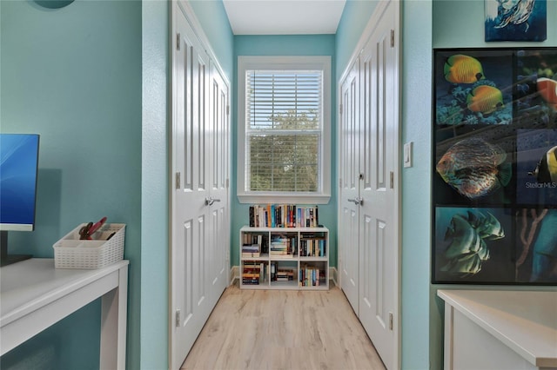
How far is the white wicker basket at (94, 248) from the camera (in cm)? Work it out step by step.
Edge pixels: (53, 246), (124, 246)
True size ≈ 25.3 cm
Apparent size = 124 − 53 = 71 px
Focal length ≈ 290 px
Depth = focal length × true size ÷ apparent size = 290 × 25.3 ÷ 71 = 103.3 cm
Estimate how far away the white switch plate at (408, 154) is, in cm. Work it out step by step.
Edge pixels: (408, 142), (407, 167)
True size ≈ 12.0 cm
Apparent size = √((408 − 407)² + (167 − 142)²) = 25 px
Depth = focal length × true size ÷ apparent size = 290 × 12.0 ÷ 25 = 139.2 cm
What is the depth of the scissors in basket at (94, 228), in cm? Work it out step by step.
Edge pixels: (105, 216), (86, 239)
True size ≈ 11.2 cm
Apparent size = √((105 − 86)² + (239 − 216)²) = 30 px
Depth = focal length × true size ÷ apparent size = 290 × 11.2 ÷ 30 = 108.3 cm
